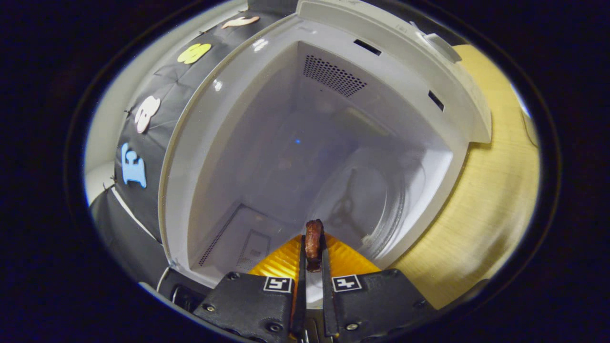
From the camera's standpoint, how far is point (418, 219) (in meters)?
0.106

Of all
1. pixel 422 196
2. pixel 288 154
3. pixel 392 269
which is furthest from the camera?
pixel 288 154

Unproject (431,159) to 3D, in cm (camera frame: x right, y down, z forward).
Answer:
(13.8, -2.0, 12.4)

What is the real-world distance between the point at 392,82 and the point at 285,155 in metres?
0.263

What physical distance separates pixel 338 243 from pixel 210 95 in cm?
16.0

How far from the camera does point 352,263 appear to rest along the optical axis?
8.1cm

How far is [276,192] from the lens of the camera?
1.093ft

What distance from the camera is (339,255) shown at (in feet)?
0.306

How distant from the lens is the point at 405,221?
11.8 cm

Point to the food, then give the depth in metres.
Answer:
[313, 240], 0.109 metres

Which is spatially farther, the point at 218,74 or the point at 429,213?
the point at 429,213

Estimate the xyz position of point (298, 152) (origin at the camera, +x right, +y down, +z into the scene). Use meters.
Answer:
(-0.017, -0.056, 0.322)

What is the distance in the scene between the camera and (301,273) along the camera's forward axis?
7.1 centimetres

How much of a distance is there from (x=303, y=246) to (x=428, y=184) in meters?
0.136

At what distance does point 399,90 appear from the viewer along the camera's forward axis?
0.089 meters

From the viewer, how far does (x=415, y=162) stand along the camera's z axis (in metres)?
0.145
